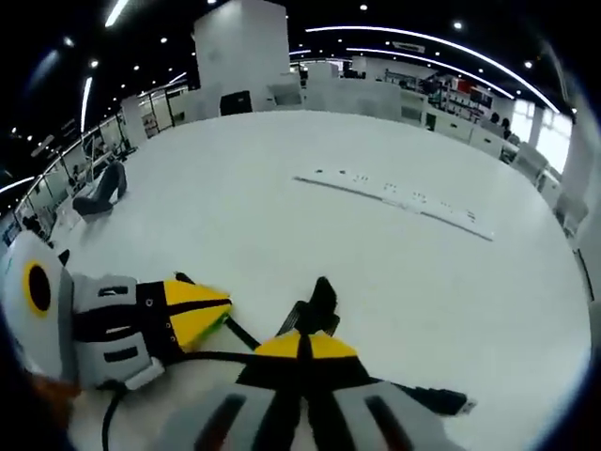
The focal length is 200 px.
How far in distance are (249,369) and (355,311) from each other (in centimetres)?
9.0

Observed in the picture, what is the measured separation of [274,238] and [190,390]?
15.3cm

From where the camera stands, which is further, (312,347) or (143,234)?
(143,234)

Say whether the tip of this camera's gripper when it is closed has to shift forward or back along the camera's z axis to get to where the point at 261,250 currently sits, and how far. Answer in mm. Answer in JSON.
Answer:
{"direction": "forward", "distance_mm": 50}

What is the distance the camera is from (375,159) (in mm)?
311

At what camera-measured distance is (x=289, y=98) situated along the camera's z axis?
186.4 centimetres

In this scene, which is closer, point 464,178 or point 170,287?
point 170,287

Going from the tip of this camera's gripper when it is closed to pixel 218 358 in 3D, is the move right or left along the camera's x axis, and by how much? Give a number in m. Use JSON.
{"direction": "left", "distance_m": 0.068}

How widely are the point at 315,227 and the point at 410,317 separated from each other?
0.120 metres

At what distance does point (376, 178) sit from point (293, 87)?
2.233 metres

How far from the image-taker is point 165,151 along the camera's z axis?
0.523 m

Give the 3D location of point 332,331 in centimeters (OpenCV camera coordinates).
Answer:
(2.0, 6.1, 12.1)

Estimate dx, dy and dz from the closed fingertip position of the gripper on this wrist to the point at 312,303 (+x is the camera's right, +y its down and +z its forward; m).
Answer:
(-0.004, -0.011, 0.006)

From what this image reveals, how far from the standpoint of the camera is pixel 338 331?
0.122 metres

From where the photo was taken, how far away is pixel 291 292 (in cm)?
14.6

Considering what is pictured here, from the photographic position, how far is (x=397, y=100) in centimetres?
62.8

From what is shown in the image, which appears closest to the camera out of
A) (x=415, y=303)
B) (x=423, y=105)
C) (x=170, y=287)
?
(x=170, y=287)

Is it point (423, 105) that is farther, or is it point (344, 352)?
point (423, 105)

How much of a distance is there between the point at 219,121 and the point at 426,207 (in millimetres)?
950

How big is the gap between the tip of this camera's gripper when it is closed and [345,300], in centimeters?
2.5

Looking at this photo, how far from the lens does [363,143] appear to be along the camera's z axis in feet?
1.228

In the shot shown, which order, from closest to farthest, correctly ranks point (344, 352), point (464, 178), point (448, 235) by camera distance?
point (344, 352), point (448, 235), point (464, 178)

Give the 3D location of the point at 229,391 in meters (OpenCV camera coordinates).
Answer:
(-0.024, 0.050, 0.048)

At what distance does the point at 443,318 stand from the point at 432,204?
15.8 centimetres

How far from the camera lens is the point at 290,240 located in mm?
185

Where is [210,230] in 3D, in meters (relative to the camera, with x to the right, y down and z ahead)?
(-0.101, -0.010, 0.202)

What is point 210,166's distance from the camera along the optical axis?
1.102 ft
